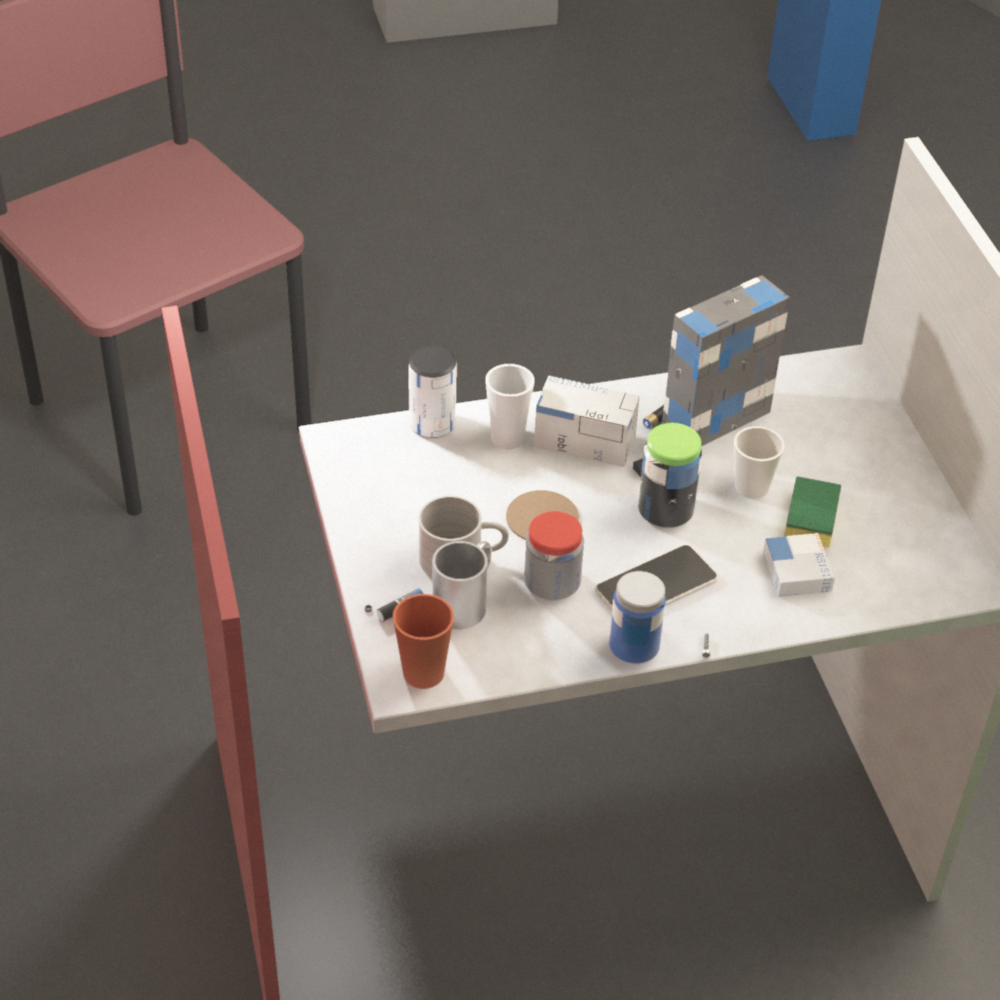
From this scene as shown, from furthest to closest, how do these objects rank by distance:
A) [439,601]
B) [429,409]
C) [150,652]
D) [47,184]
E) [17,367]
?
[47,184], [17,367], [150,652], [429,409], [439,601]

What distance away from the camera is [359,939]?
292.5 centimetres

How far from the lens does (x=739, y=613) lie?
2.501 meters

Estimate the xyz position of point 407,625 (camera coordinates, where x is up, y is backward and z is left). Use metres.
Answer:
(-0.157, -2.384, 0.116)

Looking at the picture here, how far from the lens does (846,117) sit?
4.458m

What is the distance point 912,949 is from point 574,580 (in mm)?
912

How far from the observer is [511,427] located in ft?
8.780

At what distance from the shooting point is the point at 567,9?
487.5 centimetres

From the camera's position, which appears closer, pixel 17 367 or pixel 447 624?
pixel 447 624

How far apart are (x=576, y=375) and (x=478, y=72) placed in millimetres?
1134

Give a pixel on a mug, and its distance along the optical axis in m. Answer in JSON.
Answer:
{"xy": [451, 527], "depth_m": 2.571}

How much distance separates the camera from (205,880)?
2993 millimetres

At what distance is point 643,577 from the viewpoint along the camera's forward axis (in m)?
2.389

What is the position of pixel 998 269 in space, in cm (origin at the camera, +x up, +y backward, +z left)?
(29.5, -244.7, -63.9)

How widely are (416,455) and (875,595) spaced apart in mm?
666

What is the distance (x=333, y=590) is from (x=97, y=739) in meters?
0.507

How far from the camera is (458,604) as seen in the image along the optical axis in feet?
7.989

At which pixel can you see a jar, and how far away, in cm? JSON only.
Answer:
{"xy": [637, 617], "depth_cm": 236.7}

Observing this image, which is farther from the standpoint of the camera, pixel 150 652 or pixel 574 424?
pixel 150 652
